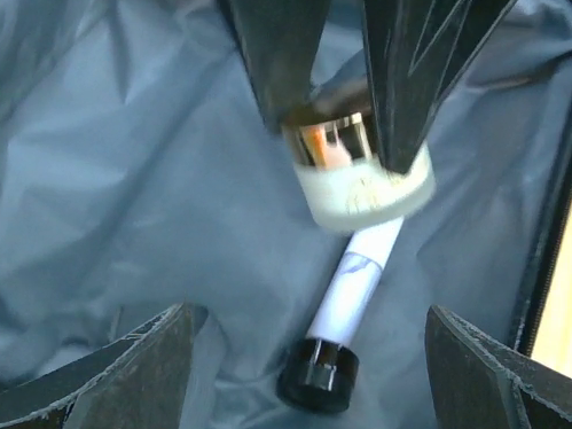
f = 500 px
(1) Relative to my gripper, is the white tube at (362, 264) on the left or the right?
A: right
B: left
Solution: A
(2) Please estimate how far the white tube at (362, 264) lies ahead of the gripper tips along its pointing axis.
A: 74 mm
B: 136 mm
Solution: B
